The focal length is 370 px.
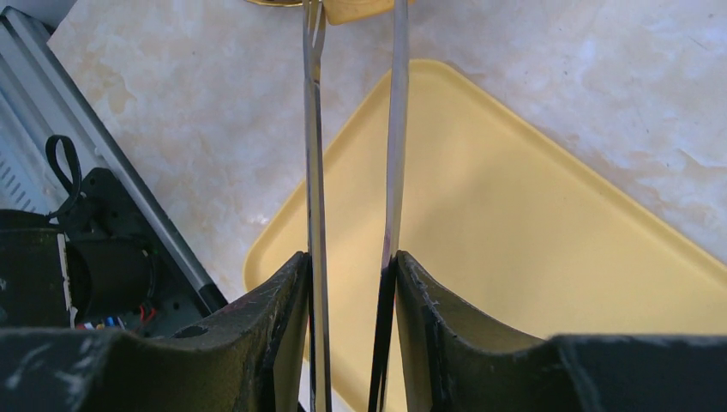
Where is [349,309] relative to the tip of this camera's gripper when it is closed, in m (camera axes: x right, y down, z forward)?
(-0.007, 0.052, 0.120)

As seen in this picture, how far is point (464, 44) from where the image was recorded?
25.3 centimetres

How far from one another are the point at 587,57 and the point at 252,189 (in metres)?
0.252

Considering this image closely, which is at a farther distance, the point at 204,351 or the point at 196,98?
the point at 196,98

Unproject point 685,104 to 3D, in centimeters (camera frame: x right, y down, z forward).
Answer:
(19.1, -6.2, 21.7)

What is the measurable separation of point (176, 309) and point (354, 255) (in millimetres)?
160

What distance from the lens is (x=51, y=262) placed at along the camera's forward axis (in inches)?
8.43

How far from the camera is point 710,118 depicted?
0.701 feet

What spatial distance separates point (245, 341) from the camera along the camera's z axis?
2.54 inches

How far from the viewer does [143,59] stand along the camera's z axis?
329mm

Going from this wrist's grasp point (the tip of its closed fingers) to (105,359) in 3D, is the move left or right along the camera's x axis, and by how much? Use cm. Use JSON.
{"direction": "left", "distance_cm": 1.9}

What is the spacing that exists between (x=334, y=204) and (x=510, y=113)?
0.439 ft

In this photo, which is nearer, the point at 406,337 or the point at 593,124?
the point at 406,337

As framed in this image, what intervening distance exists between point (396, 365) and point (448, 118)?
0.572 ft

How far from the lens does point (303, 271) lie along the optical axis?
12.1cm

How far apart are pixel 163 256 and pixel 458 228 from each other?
24.0cm

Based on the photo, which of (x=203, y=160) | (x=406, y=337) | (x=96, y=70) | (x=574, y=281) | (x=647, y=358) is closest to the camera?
(x=647, y=358)

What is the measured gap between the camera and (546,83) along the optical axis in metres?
0.238

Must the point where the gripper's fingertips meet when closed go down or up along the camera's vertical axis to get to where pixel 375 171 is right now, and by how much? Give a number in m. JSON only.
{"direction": "up", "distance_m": 0.047}

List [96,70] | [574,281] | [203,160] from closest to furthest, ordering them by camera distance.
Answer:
[574,281] → [203,160] → [96,70]

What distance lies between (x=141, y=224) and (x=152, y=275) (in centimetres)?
4.7

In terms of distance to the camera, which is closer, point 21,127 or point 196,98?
point 196,98

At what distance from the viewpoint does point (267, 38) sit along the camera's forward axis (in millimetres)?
295

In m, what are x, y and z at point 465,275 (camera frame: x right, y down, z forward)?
(0.067, 0.045, 0.247)

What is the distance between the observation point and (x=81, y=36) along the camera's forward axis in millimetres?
349

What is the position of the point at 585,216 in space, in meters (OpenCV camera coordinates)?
(0.137, 0.005, 0.227)

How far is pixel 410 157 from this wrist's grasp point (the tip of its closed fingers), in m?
0.128
